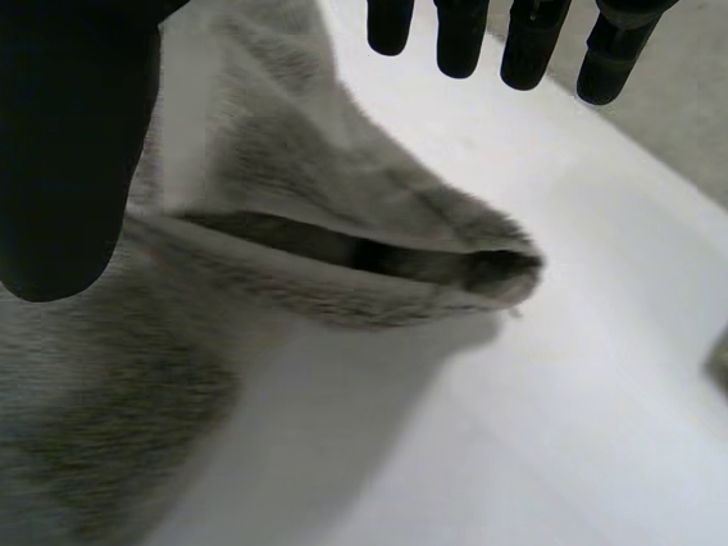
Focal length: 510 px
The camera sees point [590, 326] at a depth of 259 millimetres.
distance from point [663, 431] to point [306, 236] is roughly 181 millimetres
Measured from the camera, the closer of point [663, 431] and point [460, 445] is point [460, 445].
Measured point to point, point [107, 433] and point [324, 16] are 370 millimetres apart.
